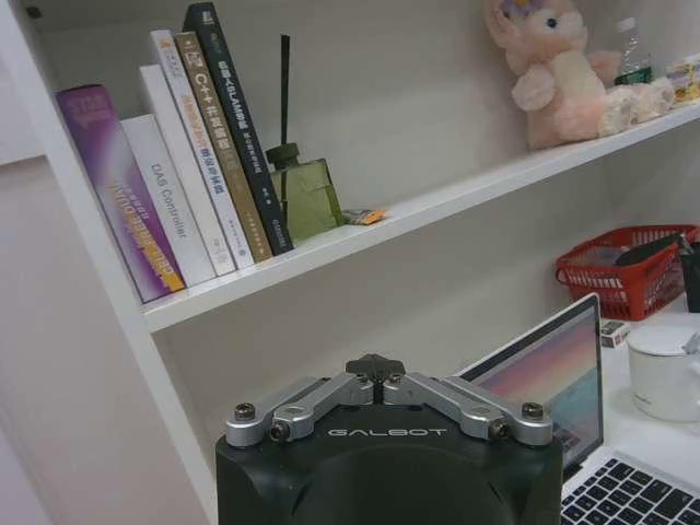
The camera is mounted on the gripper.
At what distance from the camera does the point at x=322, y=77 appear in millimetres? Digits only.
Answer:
660
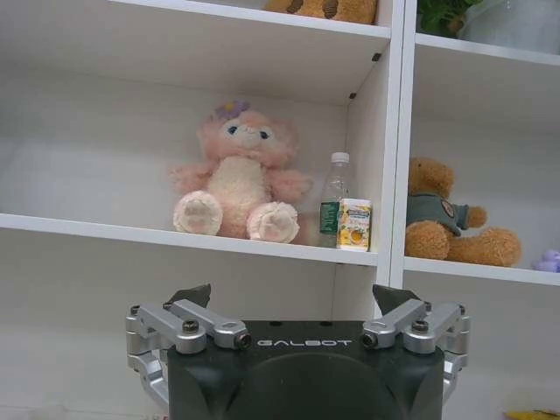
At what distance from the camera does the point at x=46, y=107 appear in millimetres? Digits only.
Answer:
703
